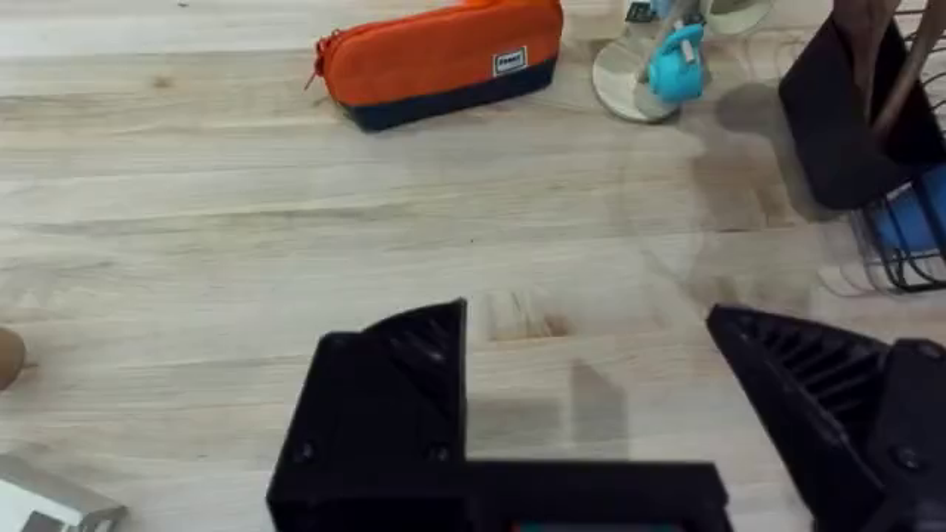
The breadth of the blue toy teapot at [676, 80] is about 4.4 cm.
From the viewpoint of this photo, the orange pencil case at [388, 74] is 49.4 cm away.
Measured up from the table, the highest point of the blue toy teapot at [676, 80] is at 10.8 cm.
